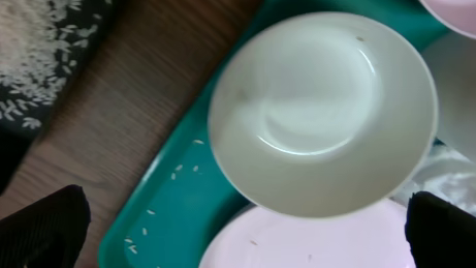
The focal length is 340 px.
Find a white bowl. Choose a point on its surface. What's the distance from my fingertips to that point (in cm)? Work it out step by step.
Where the fingertips would meet: at (245, 205), depth ≈ 9.5 cm
White bowl: at (324, 111), depth ≈ 22.1 cm
Ahead = object depth - fingertip depth = 22.1 - 9.5 = 12.6 cm
Right of the fingertips ≈ 5.1 cm
Down from the fingertips ≈ -1.7 cm
Distance = √(ahead² + right² + down²) = √(12.6² + 5.1² + (-1.7)²) = 13.7 cm
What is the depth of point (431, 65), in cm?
19.8
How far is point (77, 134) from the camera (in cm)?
23.3
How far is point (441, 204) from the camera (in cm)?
8.2
